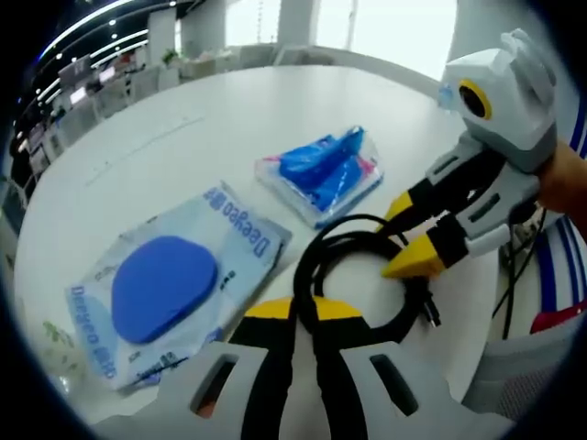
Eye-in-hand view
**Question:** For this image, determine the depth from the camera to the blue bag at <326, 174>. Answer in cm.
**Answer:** About 20.4 cm

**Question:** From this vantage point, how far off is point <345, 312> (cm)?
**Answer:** About 8.5 cm

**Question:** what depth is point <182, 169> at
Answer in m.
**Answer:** About 0.216 m

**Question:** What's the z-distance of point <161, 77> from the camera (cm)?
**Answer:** About 128.1 cm

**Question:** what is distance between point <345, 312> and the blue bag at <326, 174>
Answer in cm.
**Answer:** About 14.9 cm

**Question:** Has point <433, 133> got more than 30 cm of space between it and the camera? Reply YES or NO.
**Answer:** YES

